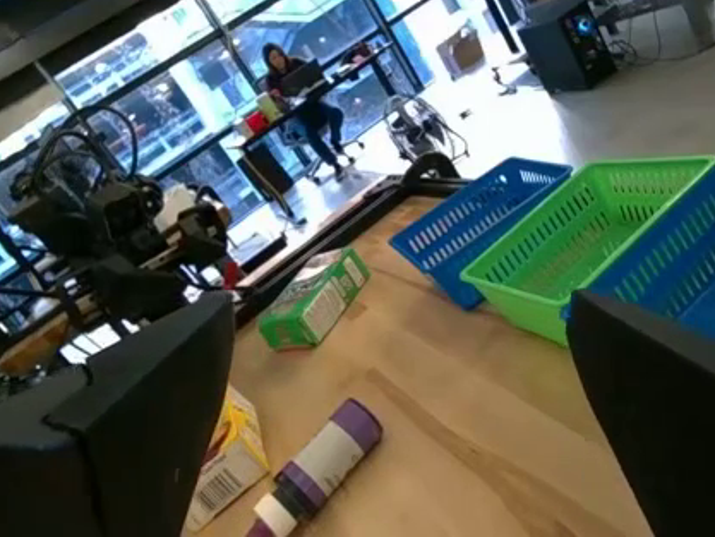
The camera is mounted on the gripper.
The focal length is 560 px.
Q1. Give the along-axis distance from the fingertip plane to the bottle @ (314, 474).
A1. About 18 centimetres.

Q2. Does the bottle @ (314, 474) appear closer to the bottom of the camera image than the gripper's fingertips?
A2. Yes.

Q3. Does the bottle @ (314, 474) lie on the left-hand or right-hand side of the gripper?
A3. Left.

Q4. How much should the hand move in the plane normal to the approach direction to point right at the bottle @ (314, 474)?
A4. Left by 4 centimetres and down by 22 centimetres.

